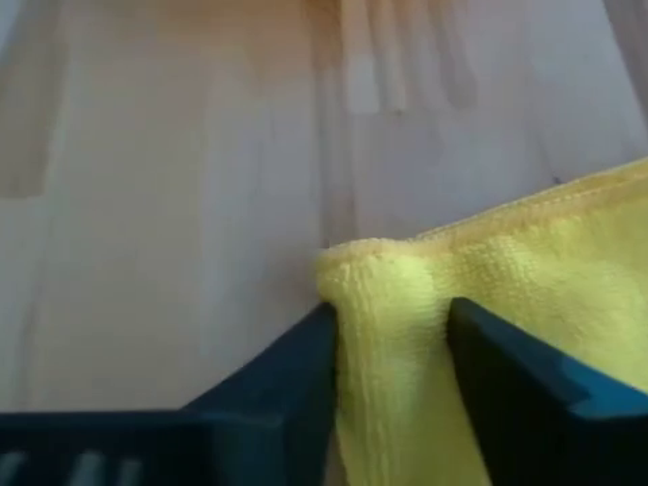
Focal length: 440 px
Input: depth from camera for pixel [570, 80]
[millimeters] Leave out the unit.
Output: 127
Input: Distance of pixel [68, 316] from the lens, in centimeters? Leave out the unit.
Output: 11.7
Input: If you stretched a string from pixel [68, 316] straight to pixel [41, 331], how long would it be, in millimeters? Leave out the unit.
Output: 7
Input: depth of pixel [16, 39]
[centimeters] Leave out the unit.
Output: 15.2
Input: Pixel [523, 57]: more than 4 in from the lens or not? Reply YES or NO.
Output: YES.
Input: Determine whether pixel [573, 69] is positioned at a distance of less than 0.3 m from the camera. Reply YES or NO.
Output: YES.
